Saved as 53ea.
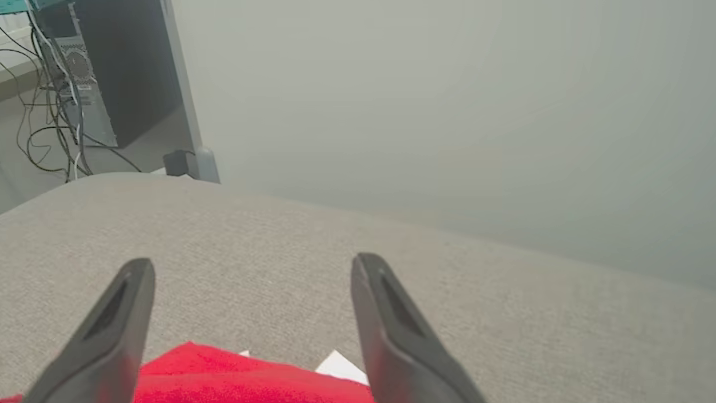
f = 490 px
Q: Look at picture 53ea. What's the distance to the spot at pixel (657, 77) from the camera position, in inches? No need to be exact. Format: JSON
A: {"value_in": 21}
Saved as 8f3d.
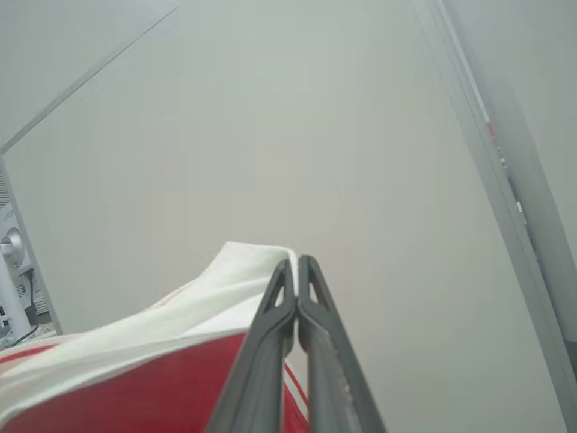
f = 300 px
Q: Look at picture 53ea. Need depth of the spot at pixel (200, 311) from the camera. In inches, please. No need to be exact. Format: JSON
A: {"value_in": 12}
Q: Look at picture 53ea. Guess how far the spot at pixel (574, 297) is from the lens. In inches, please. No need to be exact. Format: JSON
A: {"value_in": 13}
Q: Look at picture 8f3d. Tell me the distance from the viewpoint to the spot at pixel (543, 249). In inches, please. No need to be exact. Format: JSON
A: {"value_in": 15}
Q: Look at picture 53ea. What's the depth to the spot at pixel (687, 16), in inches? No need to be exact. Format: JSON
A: {"value_in": 20}
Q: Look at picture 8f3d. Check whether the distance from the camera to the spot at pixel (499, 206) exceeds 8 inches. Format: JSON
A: {"value": true}
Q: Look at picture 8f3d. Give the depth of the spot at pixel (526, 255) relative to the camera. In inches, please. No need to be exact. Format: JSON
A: {"value_in": 16}
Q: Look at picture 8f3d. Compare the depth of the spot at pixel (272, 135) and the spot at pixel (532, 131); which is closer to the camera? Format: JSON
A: {"value": "spot at pixel (532, 131)"}
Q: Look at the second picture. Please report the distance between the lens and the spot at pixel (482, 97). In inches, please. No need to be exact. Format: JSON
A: {"value_in": 16}
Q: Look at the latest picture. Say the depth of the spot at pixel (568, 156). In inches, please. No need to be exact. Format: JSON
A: {"value_in": 15}
